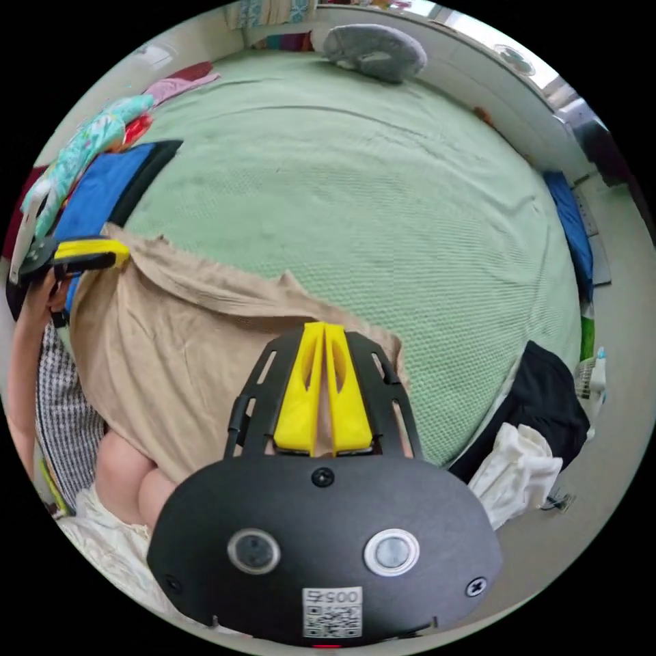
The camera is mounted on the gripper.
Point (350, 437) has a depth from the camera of 6.1 centimeters.
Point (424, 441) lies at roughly 18.9 centimeters from the camera.
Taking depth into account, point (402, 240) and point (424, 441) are 23.9 centimeters apart.
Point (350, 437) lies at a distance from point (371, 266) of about 17.6 centimeters.
